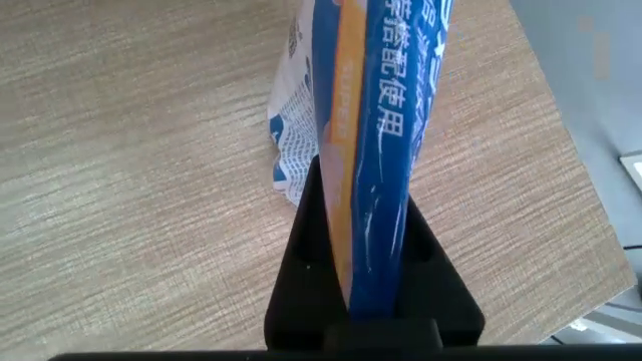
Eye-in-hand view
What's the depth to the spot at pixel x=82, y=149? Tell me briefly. Its depth is about 6.5 inches.
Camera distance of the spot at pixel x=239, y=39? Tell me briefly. Close to 7.3 inches.
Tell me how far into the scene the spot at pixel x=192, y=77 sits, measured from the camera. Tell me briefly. Somewhere near 7.1 inches.
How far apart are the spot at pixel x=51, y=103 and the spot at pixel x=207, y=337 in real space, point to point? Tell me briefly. Best guess: 5.7 inches.
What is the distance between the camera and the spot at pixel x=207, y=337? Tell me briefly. 6.7 inches.
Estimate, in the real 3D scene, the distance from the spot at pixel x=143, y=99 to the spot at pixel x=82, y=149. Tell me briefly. They're about 1.6 inches apart.
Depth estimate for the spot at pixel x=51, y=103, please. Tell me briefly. Somewhere near 6.5 inches.
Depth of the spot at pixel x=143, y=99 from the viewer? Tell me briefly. 6.8 inches.
